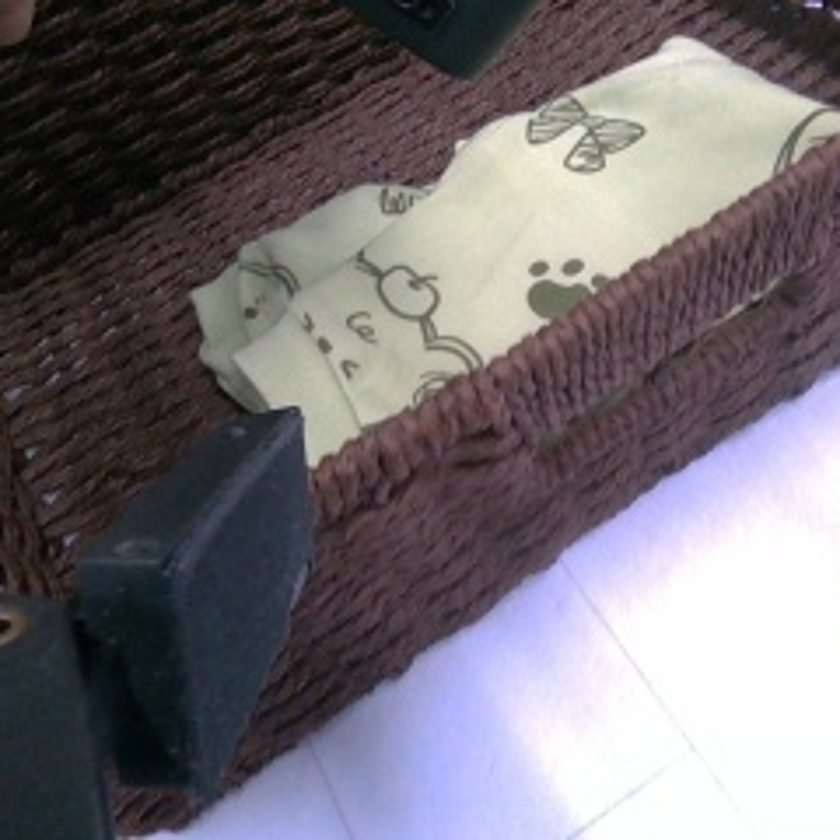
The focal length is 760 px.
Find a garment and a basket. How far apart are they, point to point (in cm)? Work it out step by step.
Garment: at (404, 292), depth ~ 25.0 cm
Basket: at (26, 187), depth ~ 31.4 cm
Gap in the image plane ~ 17.6 cm
Depth gap = 31.4 - 25.0 = 6.4 cm
Straight-line distance = sqrt(gap in the image plane**2 + depth gap**2) = sqrt(17.6**2 + 6.4**2) = 18.7 cm
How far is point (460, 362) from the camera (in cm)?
24.3
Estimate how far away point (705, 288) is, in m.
0.15
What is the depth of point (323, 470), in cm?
13.2
